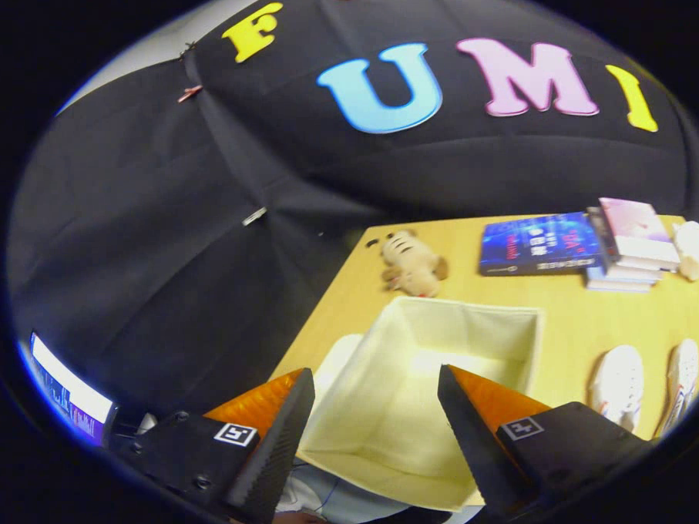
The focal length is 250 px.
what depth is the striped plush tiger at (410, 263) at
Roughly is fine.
0.55 meters.
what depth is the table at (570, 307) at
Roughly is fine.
0.33 meters.
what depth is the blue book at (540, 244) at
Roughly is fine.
0.42 meters.
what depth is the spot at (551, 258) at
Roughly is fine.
0.38 meters.
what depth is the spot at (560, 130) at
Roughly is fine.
0.41 meters.
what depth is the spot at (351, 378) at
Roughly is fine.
0.27 meters.
